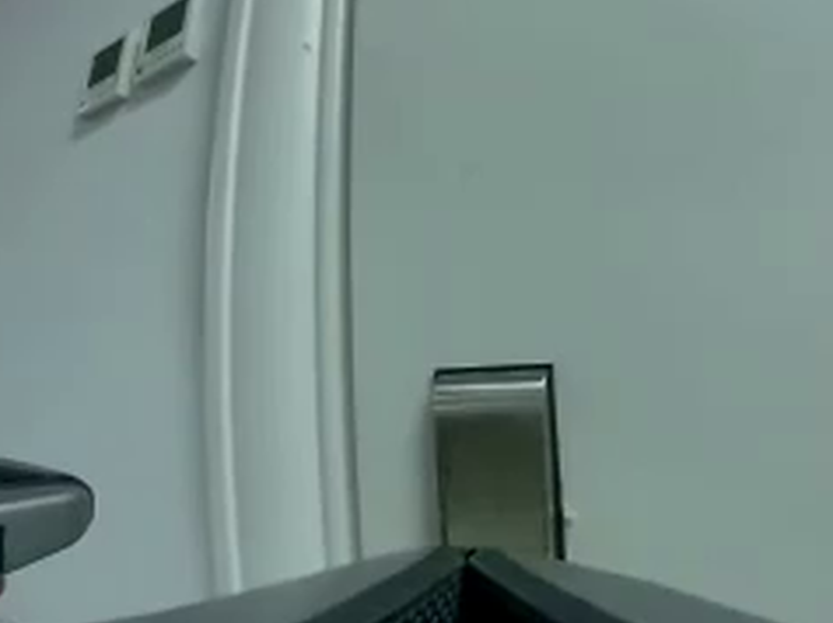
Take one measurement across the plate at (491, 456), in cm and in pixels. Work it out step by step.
Physical size: about 7.0 cm
Edges: (431, 468), (557, 460)
Apparent size = sqrt((557 - 431)^2 + (468 - 460)^2) = 126 px
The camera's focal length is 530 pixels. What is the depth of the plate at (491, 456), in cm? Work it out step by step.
Distance = focal length * physical size / apparent size = 530 * 7.0 / 126 = 29.4 cm
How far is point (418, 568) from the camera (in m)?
0.098
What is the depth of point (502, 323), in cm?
28.8
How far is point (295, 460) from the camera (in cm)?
32.2
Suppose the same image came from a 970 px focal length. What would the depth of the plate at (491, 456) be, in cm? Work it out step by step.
Distance = focal length * physical size / apparent size = 970 * 7.0 / 126 = 53.9 cm
